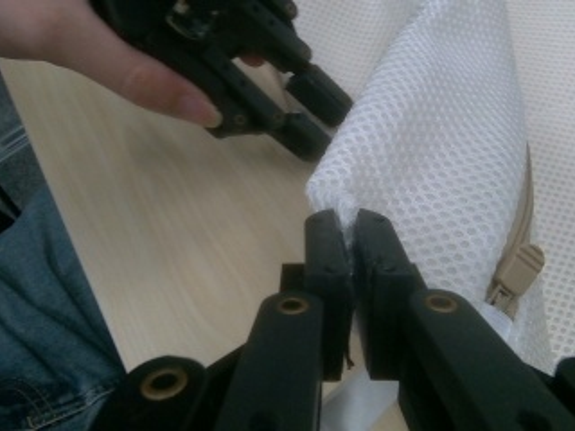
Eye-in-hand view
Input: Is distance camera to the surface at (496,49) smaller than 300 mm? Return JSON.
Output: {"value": true}
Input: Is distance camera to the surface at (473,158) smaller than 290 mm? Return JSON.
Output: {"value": true}
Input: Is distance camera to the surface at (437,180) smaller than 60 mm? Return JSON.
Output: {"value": false}
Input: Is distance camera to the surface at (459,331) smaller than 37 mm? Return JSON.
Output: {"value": false}
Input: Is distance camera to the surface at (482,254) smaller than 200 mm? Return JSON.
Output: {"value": true}
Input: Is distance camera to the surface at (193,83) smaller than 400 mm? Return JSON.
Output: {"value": true}
